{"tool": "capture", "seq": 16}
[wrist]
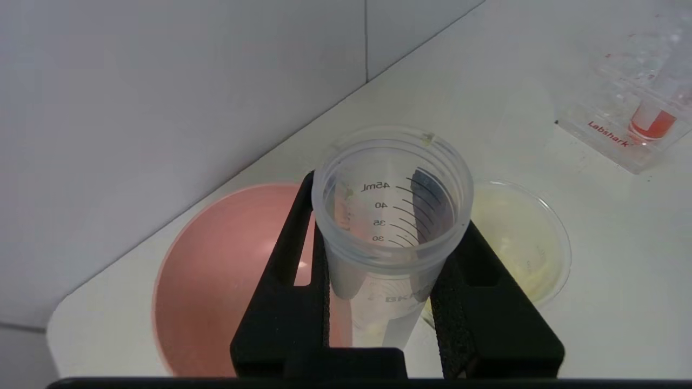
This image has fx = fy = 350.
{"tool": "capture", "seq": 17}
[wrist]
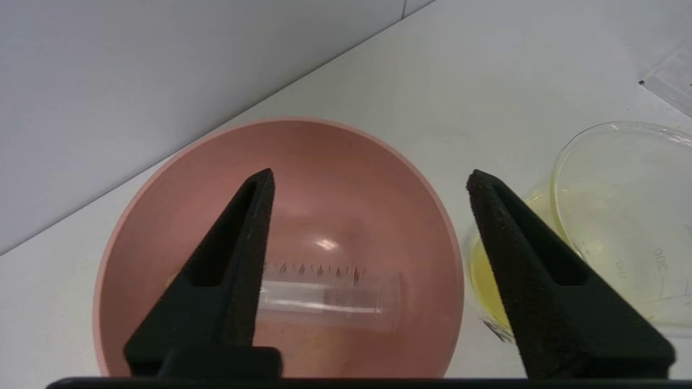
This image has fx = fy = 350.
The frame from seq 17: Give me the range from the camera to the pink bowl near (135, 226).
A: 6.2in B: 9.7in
A: 6.2in

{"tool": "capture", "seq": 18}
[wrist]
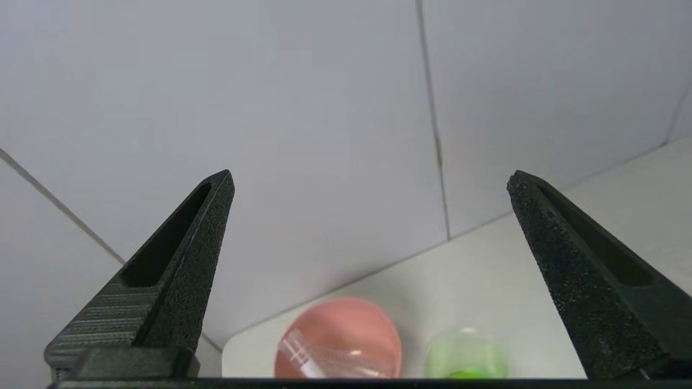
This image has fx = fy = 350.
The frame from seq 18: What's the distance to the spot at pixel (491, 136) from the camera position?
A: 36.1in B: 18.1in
B: 18.1in

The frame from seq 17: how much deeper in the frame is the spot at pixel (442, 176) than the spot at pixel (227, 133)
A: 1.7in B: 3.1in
B: 3.1in

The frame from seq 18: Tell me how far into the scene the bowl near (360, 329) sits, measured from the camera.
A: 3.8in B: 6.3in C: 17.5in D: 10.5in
C: 17.5in

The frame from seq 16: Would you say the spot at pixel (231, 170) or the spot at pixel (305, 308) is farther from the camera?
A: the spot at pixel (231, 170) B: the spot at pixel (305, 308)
A: the spot at pixel (231, 170)

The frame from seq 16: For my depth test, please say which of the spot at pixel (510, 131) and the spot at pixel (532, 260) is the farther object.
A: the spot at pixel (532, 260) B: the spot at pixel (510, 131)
B: the spot at pixel (510, 131)

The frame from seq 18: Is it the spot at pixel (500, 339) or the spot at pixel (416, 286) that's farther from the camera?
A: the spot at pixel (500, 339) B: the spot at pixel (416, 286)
B: the spot at pixel (416, 286)

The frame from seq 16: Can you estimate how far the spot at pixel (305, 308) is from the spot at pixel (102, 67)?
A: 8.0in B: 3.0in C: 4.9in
A: 8.0in

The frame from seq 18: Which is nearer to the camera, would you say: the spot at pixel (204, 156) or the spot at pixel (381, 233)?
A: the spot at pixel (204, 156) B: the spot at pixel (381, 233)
A: the spot at pixel (204, 156)

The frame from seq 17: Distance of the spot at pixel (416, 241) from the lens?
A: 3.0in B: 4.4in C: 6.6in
C: 6.6in

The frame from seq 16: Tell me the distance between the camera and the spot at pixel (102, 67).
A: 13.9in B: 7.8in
B: 7.8in

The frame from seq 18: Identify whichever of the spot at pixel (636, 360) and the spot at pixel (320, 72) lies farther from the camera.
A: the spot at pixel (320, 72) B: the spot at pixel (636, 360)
A: the spot at pixel (320, 72)

